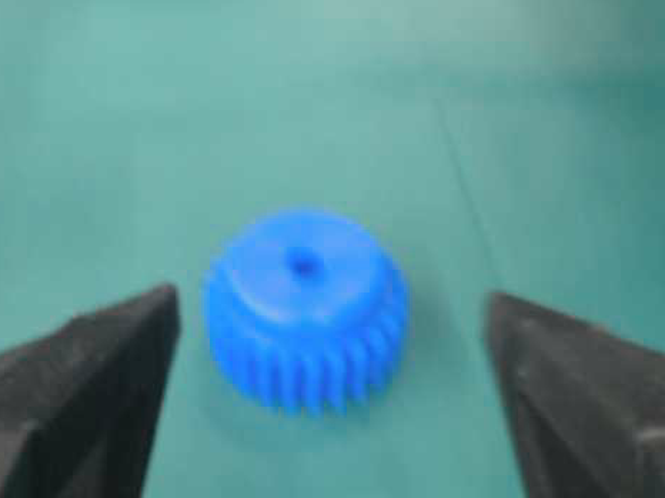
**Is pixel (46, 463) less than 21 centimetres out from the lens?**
yes

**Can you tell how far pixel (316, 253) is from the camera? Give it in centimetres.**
Estimated at 35.8 centimetres.

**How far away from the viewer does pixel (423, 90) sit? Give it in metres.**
Roughly 0.508 metres from the viewpoint.

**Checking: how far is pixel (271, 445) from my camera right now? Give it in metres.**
About 0.344 metres from the camera.

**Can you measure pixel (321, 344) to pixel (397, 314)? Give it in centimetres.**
Roughly 3.4 centimetres in a straight line.

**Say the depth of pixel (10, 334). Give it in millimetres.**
Approximately 382 millimetres.

